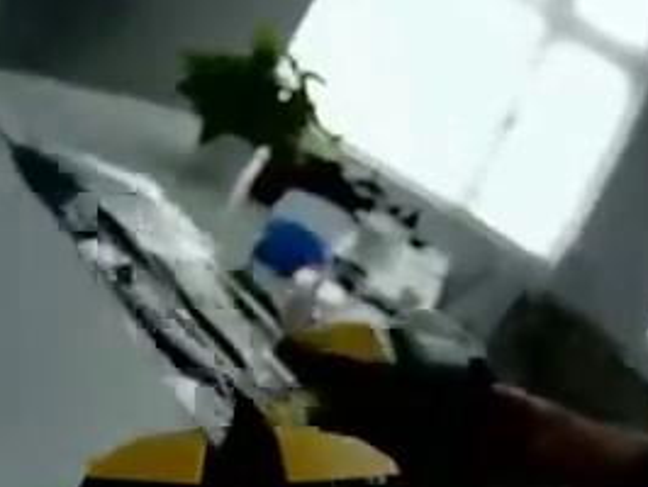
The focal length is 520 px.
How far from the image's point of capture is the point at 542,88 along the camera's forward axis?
226.6cm

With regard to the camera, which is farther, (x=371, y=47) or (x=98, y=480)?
(x=371, y=47)

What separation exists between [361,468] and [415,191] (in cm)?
238.7

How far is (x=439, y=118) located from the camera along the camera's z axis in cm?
239.5

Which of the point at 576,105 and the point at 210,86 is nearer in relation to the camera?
the point at 210,86

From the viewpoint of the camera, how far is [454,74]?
2354 millimetres

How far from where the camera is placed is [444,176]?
243.1 cm

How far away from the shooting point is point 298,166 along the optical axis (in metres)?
1.30

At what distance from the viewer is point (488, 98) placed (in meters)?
2.33

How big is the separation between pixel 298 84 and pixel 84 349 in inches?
36.17

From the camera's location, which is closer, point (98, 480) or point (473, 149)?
point (98, 480)

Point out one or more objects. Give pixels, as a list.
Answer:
- flat sachet (142, 266)

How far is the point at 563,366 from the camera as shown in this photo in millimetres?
2030

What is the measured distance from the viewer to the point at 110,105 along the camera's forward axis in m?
1.35

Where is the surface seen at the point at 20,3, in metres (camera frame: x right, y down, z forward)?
(-1.904, -1.553, 2.654)

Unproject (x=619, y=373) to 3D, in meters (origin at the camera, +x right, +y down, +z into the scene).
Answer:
(1.296, 0.565, 1.925)

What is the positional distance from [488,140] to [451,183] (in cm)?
27.6

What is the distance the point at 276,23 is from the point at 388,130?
2.616 ft
